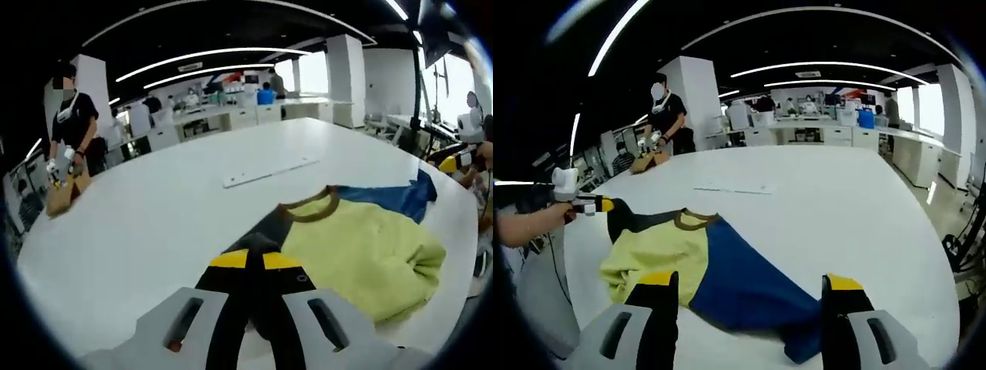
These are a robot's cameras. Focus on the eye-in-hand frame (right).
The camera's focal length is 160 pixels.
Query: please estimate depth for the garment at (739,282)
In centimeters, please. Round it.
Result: 22 centimeters
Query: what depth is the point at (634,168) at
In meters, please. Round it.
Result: 1.17 meters
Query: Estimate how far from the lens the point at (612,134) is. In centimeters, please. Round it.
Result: 402 centimeters
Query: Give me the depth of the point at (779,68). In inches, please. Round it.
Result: 167 inches
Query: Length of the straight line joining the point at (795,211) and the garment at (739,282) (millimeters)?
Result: 207 millimeters
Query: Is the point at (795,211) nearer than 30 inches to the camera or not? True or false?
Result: true
